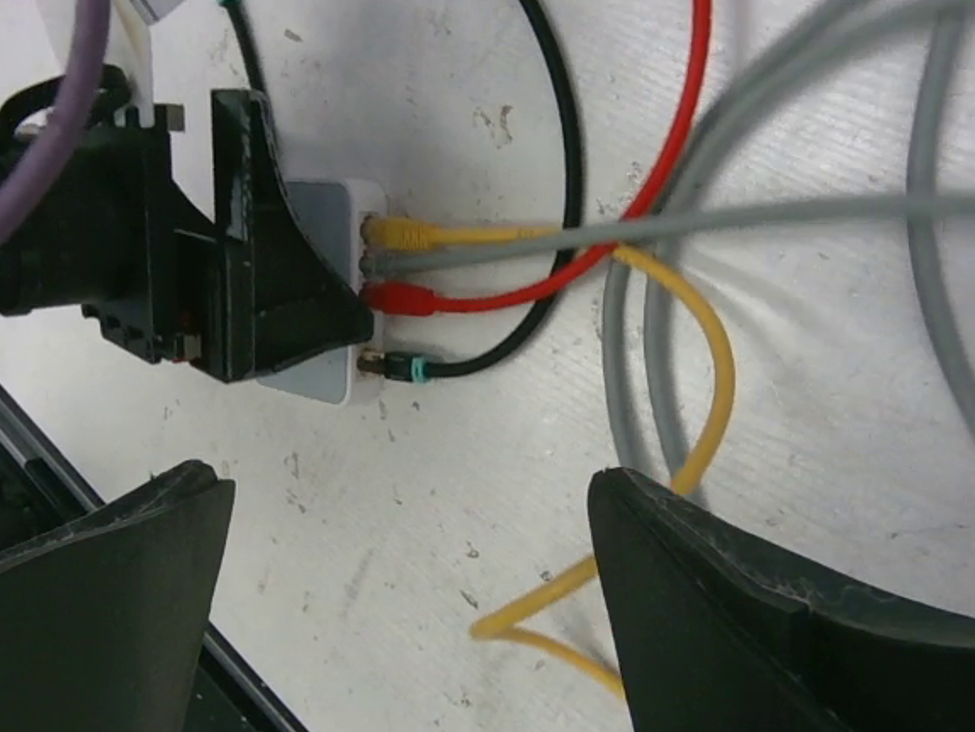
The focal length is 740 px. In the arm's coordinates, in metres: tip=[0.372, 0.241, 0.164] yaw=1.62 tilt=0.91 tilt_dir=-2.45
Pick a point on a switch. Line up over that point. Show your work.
Switch: pixel (321, 379)
Spot straight below the gripper: (664, 372)
Error right in the picture ≈ -0.151 m
Error up in the picture ≈ -0.016 m
Picture right, in the arm's axes = (cos(yaw), sin(yaw)) = (cos(1.62), sin(1.62)) = (-0.049, 0.999)
Picture up, in the arm's axes = (-sin(yaw), cos(yaw)) = (-0.999, -0.049)
Move = error right · picture right + error up · picture up = -0.151 · (-0.049, 0.999) + (-0.016) · (-0.999, -0.049) = (0.023, -0.150) m
New position = tip + move = (0.372, 0.241) + (0.023, -0.150) = (0.395, 0.091) m
Distance to move = √(0.023² + (-0.150)²) = 0.152 m
Lined up before the move (within 0.02 m)? 0.152 ≥ 0.02, so no
